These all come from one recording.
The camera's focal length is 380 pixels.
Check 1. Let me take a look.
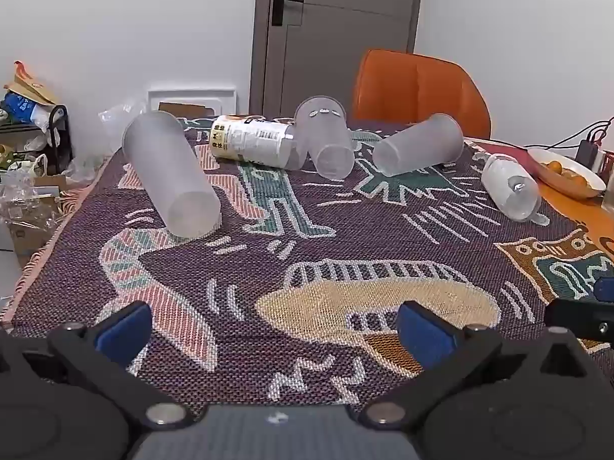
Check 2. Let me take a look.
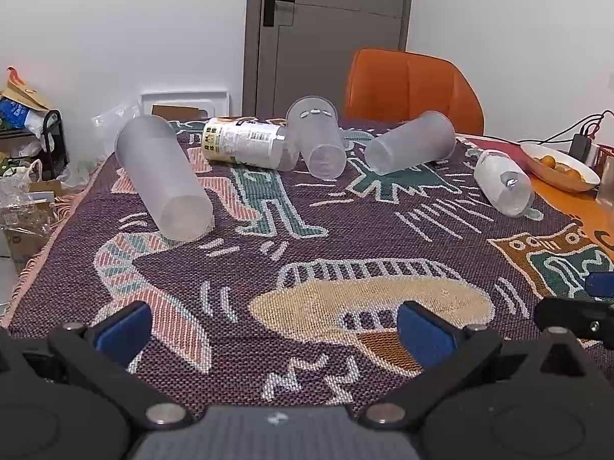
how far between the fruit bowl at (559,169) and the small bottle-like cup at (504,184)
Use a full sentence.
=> Between the fruit bowl at (559,169) and the small bottle-like cup at (504,184), the distance is 34 cm.
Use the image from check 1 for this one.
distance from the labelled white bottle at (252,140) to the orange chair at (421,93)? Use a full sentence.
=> The orange chair at (421,93) lies at a distance from the labelled white bottle at (252,140) of about 75 cm.
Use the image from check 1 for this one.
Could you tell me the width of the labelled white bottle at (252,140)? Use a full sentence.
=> The real width of the labelled white bottle at (252,140) is roughly 6 cm.
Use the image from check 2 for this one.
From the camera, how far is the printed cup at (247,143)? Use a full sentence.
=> Measured from the camera, the printed cup at (247,143) is 48 cm away.
